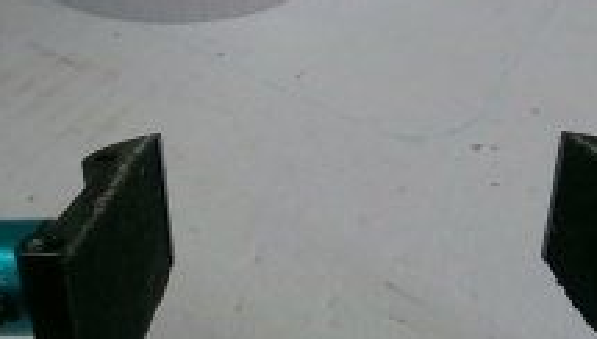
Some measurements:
Input: Where along the depth axis is the spot at pixel (281,290), counting from the camera (mm)? No need to be exact. Reply in plain English.
Output: Looking through the camera, the spot at pixel (281,290) is about 182 mm away.
Input: At what distance from the camera does the spot at pixel (281,315) appear (mm)? No need to be exact. Reply in plain English.
Output: The spot at pixel (281,315) has a depth from the camera of 176 mm.
Input: How far is the spot at pixel (309,229) from me, looking through this camera (mm)? No need to be exact. Reply in plain English.
Output: As far as I can tell, the spot at pixel (309,229) is 199 mm from the camera.
